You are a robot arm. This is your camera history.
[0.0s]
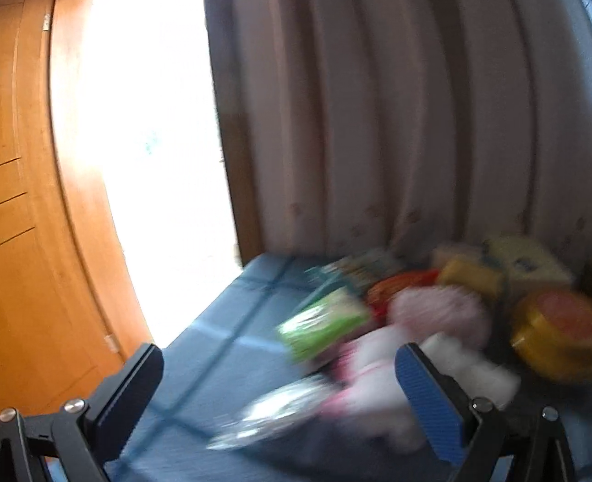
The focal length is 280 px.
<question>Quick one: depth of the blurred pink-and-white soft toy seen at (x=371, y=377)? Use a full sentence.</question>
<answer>The blurred pink-and-white soft toy seen at (x=371, y=377) has a depth from the camera of 0.142 metres.</answer>
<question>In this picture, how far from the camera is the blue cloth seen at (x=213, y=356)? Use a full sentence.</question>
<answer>The blue cloth seen at (x=213, y=356) lies at roughly 0.221 metres from the camera.</answer>
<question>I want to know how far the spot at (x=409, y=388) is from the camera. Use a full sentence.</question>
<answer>The photo places the spot at (x=409, y=388) at a depth of 0.089 metres.</answer>
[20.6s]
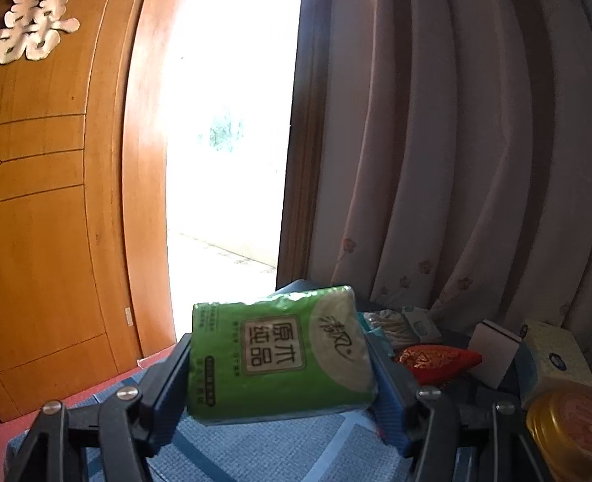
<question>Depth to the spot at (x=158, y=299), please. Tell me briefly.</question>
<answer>The spot at (x=158, y=299) is at a depth of 1.117 metres.</answer>
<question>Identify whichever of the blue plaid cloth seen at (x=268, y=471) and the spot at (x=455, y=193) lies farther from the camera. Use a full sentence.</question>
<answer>Looking at the blue plaid cloth seen at (x=268, y=471) and the spot at (x=455, y=193), the one further back is the spot at (x=455, y=193).</answer>
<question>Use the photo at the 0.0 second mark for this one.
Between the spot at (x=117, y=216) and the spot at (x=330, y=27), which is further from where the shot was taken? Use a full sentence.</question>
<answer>Of the spot at (x=330, y=27) and the spot at (x=117, y=216), the one sitting further away is the spot at (x=117, y=216).</answer>
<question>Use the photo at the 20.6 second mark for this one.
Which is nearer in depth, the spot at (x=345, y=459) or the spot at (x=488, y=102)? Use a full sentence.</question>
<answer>Between the spot at (x=345, y=459) and the spot at (x=488, y=102), the one closer to the camera is the spot at (x=345, y=459).</answer>
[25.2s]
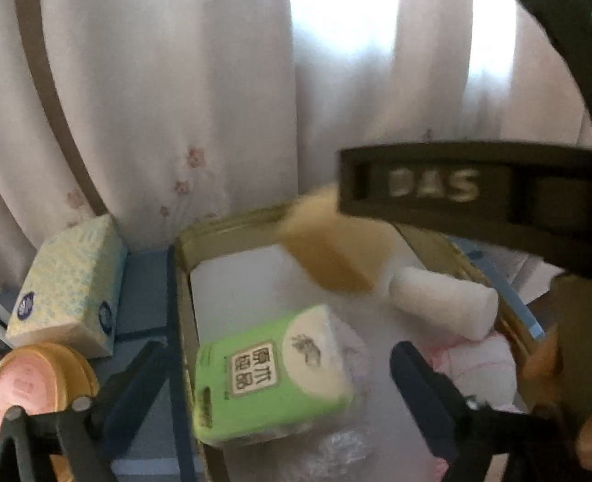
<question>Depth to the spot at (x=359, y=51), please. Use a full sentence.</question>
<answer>In camera coordinates, the spot at (x=359, y=51) has a depth of 0.200 metres.</answer>
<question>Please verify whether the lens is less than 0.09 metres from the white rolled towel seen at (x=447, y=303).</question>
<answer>No</answer>
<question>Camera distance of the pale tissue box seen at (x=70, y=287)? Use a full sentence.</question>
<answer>In this image, the depth of the pale tissue box seen at (x=70, y=287) is roughly 0.164 metres.</answer>
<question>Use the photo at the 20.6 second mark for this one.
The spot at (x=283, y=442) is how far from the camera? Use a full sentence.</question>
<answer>The spot at (x=283, y=442) appears at a camera distance of 0.158 metres.</answer>
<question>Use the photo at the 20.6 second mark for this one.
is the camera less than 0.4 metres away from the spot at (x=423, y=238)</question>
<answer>Yes</answer>
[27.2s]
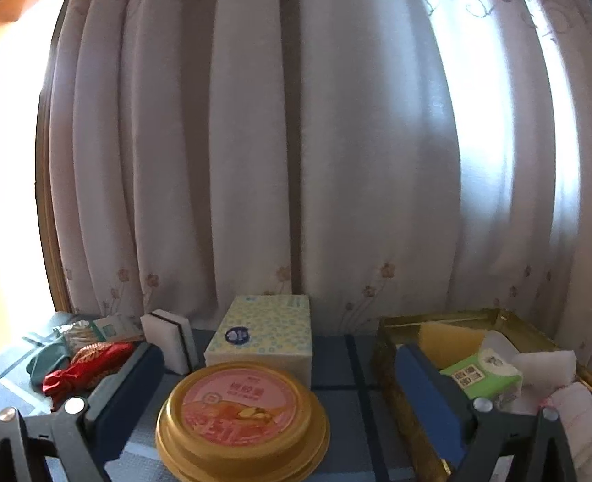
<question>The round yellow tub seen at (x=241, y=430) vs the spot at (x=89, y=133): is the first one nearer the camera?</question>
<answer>Yes</answer>
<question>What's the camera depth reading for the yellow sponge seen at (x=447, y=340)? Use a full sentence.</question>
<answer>Along the camera's viewing axis, the yellow sponge seen at (x=447, y=340) is 0.217 metres out.</answer>
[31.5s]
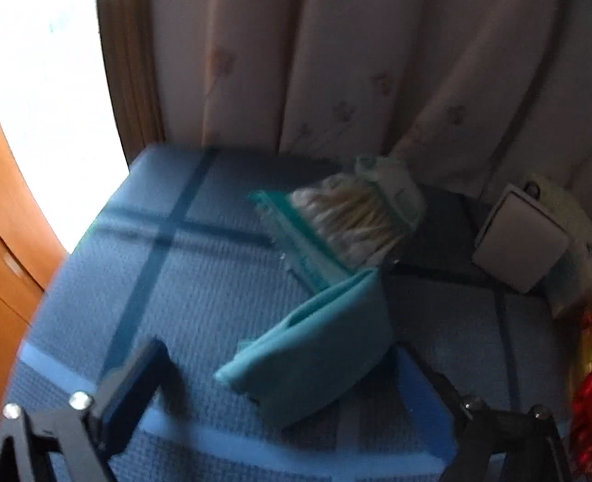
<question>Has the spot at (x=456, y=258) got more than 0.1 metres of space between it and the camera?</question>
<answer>Yes</answer>
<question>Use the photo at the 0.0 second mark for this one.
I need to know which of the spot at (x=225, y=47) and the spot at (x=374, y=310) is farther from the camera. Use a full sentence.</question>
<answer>As for the spot at (x=225, y=47) and the spot at (x=374, y=310), the farther away is the spot at (x=225, y=47).</answer>
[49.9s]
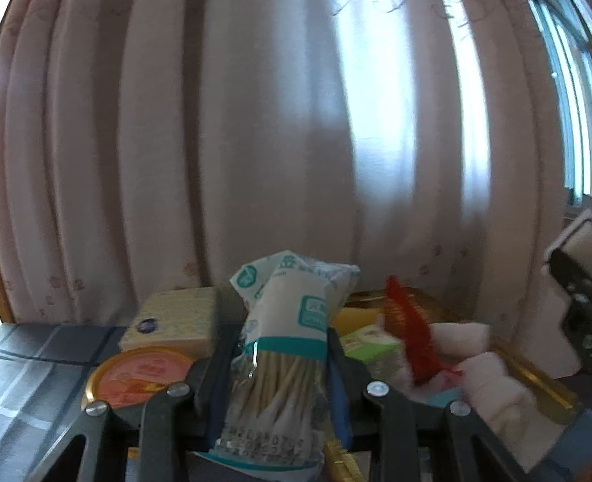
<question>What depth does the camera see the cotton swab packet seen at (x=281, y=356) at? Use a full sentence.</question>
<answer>The cotton swab packet seen at (x=281, y=356) is at a depth of 0.091 metres.</answer>
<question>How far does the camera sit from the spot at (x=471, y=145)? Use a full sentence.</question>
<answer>The range from the camera to the spot at (x=471, y=145) is 0.371 metres.</answer>
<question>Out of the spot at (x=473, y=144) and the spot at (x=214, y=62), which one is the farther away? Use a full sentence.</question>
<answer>Between the spot at (x=214, y=62) and the spot at (x=473, y=144), the one that lies farther from the camera is the spot at (x=473, y=144).</answer>
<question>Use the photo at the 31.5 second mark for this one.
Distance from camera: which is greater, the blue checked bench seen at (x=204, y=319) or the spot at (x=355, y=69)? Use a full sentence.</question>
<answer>Between the spot at (x=355, y=69) and the blue checked bench seen at (x=204, y=319), the one that lies farther from the camera is the spot at (x=355, y=69).</answer>
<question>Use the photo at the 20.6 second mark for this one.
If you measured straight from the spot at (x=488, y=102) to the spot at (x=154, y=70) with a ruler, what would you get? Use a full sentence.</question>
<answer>Measured point to point, the spot at (x=488, y=102) and the spot at (x=154, y=70) are 1.092 metres apart.</answer>
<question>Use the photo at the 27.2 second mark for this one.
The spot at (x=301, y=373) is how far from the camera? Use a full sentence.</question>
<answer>The spot at (x=301, y=373) has a depth from the camera of 0.223 metres.</answer>
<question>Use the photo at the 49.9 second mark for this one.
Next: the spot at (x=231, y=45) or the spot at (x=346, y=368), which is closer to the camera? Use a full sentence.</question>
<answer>For the spot at (x=231, y=45) versus the spot at (x=346, y=368), closer to the camera is the spot at (x=346, y=368).</answer>
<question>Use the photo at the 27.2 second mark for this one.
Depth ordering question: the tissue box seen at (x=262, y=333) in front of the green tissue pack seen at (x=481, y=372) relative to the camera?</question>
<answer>No</answer>
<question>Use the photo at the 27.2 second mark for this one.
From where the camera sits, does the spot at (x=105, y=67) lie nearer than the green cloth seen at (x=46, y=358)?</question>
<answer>No</answer>
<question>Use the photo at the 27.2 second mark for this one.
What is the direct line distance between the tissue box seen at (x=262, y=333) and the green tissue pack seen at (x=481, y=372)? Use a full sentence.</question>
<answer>A straight line from the tissue box seen at (x=262, y=333) to the green tissue pack seen at (x=481, y=372) would be 0.192 metres long.</answer>
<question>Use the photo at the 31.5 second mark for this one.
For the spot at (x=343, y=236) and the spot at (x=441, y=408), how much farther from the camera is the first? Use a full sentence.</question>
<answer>The difference in camera distance, the spot at (x=343, y=236) minus the spot at (x=441, y=408), is 0.059 metres.</answer>
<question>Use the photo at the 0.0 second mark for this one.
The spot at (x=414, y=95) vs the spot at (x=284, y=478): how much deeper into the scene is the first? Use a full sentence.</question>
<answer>From the viewpoint, the spot at (x=414, y=95) is farther than the spot at (x=284, y=478) by approximately 0.165 metres.</answer>
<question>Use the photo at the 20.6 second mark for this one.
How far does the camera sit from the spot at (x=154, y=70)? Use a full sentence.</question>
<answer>From where the picture was taken, the spot at (x=154, y=70) is about 0.839 metres away.</answer>
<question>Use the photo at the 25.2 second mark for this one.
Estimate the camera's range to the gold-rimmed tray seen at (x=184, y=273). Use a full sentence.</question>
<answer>In camera coordinates, the gold-rimmed tray seen at (x=184, y=273) has a depth of 0.195 metres.</answer>
